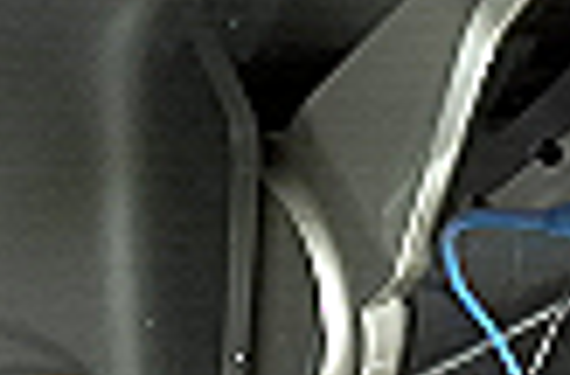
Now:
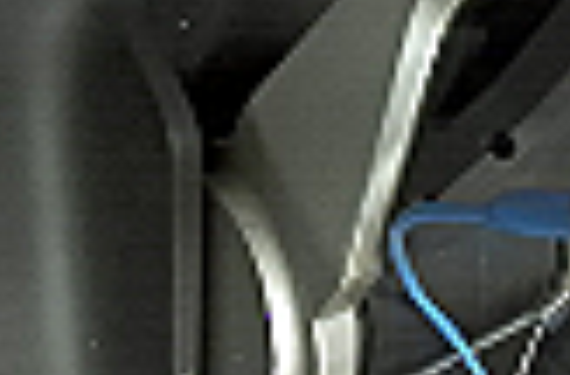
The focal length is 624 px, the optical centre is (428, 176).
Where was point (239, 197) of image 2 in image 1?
[291, 187]
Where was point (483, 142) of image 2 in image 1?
[531, 149]
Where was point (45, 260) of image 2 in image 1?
[109, 245]
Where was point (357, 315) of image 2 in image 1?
[403, 304]
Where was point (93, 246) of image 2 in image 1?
[153, 233]
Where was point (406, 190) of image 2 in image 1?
[455, 195]
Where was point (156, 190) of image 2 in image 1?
[215, 184]
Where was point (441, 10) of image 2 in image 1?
[497, 20]
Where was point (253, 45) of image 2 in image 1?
[297, 41]
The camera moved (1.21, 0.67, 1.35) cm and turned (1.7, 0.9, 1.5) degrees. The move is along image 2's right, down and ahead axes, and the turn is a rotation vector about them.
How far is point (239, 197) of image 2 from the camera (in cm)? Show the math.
Same point in image 1: (291, 187)
Lens distortion: small
With the camera's turn undone = (291, 187) rotated by (-1.7, -0.9, -1.5) degrees = (281, 209)
Shift in x = 281 - 239 = 42 px
Pixels from centre = 281 - 428 = -147 px
Depth = (focal length * move right - pixels from centre * move ahead) / shift = (624 * 1.21 - (-147) * 1.35) / 42 = (755.04 - (-198.45)) / 42 = 953.49 / 42 = 22.7 cm
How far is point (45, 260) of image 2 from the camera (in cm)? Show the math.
Same point in image 1: (109, 245)
Lens distortion: small
With the camera's turn undone = (109, 245) rotated by (-1.7, -0.9, -1.5) degrees = (97, 273)
Shift in x = 97 - 45 = 52 px
Pixels from centre = 97 - 428 = -331 px
Depth = (focal length * move right - pixels from centre * move ahead) / shift = (624 * 1.21 - (-331) * 1.35) / 52 = (755.04 - (-446.85)) / 52 = 1201.89 / 52 = 23.1 cm
